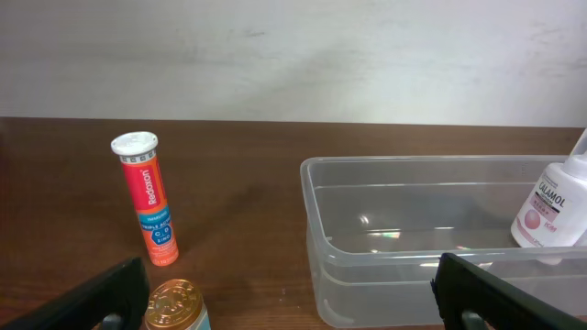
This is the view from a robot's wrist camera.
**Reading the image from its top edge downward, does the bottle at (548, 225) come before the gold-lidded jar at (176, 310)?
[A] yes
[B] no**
A

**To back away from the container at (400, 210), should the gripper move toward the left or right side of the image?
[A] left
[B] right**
A

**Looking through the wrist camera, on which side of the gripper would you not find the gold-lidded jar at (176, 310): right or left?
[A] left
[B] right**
B

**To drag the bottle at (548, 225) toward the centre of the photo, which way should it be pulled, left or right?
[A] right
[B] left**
B

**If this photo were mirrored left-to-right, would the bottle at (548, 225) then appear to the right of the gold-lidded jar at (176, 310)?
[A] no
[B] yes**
A

